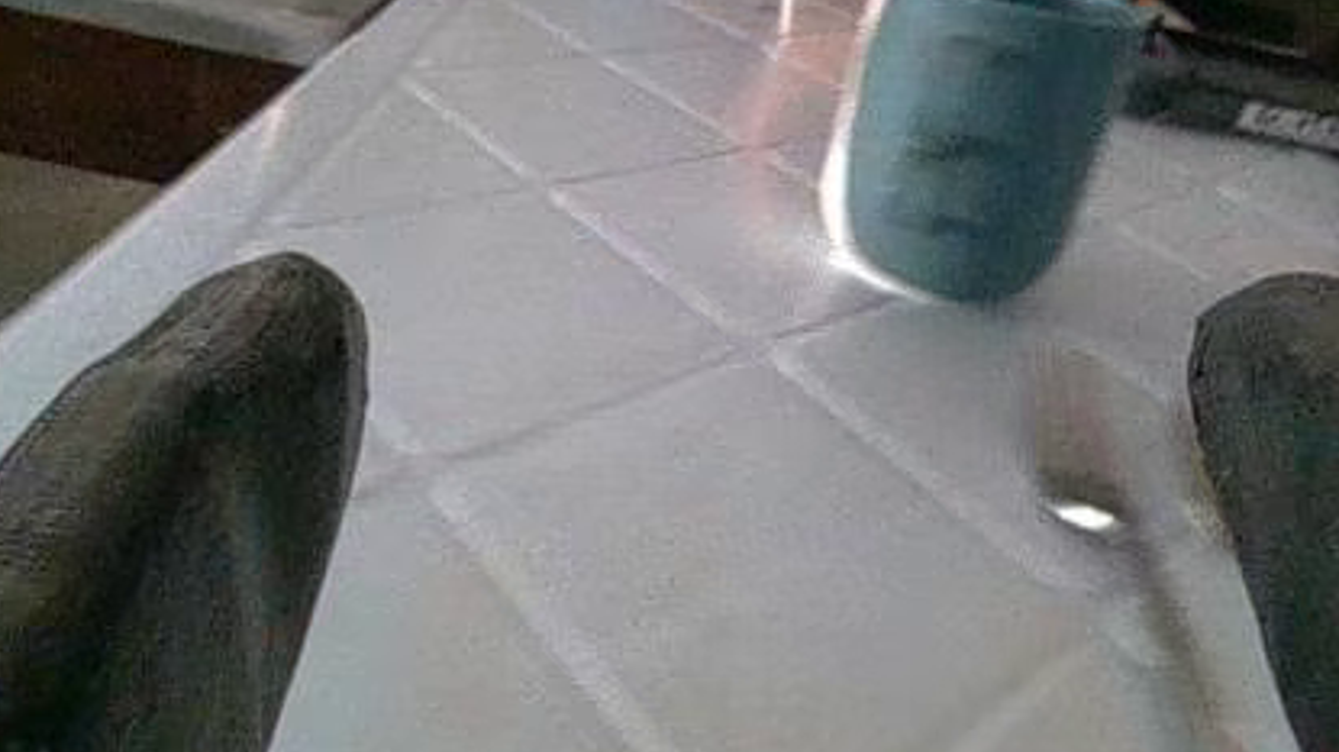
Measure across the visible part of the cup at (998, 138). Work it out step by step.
Real size ≈ 7.0 cm
Opposite edges: (846, 97), (1092, 163)
Apparent size = √((1092 - 846)² + (163 - 97)²) = 255 px
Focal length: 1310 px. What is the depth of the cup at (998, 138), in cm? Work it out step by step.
Distance = focal length × real size / apparent size = 1310 × 7.0 / 255 = 36.0 cm
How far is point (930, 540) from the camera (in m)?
0.266
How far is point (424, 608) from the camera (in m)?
0.216
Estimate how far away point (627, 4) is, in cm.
65.6
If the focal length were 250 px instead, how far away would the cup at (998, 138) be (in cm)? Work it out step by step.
Distance = focal length × real size / apparent size = 250 × 7.0 / 255 = 6.9 cm
